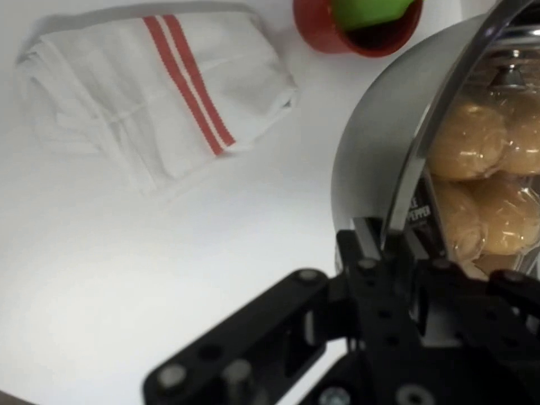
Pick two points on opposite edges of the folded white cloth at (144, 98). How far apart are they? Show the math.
True size ≈ 20.7 cm
Opposite edges: (25, 116), (292, 76)
Apparent size = √((292 - 25)² + (116 - 76)²) = 270 px
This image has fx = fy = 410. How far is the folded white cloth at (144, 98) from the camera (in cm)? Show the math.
Distance = focal length × true size / apparent size = 410 × 20.7 / 270 = 31.4 cm
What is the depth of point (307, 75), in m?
0.393
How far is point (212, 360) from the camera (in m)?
0.088
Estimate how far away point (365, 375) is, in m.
0.085
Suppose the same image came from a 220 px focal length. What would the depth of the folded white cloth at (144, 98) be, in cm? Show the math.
Distance = focal length × true size / apparent size = 220 × 20.7 / 270 = 16.9 cm
